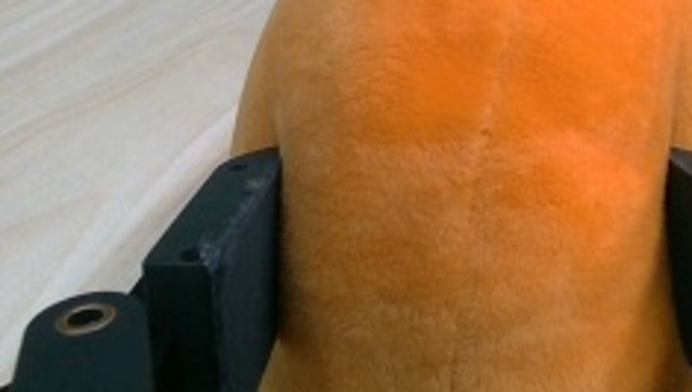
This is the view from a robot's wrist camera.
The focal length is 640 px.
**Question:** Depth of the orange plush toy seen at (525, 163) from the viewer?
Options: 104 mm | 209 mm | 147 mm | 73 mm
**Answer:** 73 mm

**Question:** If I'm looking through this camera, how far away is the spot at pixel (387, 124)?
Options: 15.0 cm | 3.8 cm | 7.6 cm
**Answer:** 7.6 cm

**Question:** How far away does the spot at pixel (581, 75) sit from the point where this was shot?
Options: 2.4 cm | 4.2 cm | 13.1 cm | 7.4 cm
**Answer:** 7.4 cm

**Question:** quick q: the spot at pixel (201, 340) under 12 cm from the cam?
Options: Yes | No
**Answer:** Yes

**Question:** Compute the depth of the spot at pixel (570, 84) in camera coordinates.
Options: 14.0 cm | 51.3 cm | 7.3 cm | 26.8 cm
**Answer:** 7.3 cm

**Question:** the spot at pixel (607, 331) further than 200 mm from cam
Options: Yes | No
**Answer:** No

